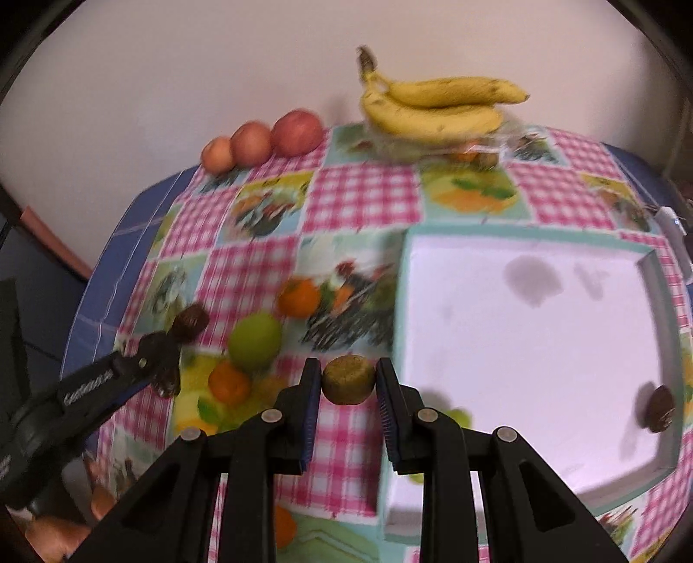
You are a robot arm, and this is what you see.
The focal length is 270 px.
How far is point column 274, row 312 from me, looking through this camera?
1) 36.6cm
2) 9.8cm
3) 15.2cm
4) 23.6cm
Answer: 4
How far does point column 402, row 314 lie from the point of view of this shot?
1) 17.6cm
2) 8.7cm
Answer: 1
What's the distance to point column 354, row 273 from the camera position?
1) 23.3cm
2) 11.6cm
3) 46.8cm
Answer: 1
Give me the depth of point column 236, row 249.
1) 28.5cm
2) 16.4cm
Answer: 1
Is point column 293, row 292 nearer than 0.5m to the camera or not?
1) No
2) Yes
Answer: 2
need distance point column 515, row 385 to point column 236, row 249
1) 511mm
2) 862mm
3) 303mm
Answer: 3
